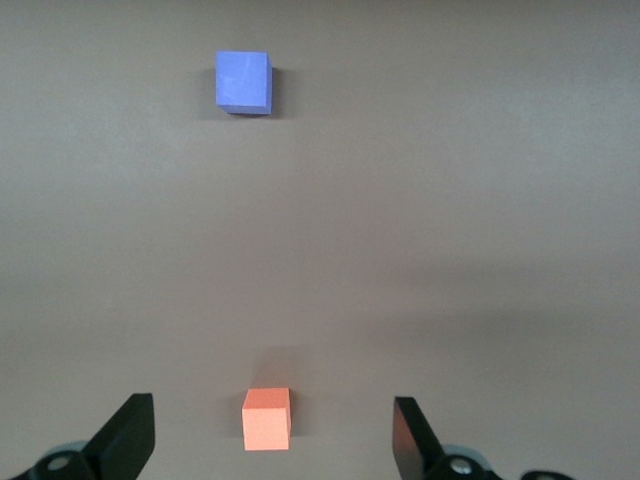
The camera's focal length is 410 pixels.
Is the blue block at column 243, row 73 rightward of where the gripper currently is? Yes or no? No
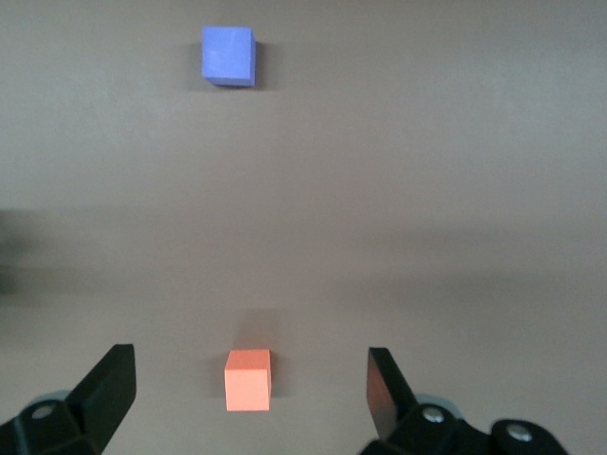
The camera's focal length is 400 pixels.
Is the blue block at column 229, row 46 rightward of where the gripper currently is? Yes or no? No
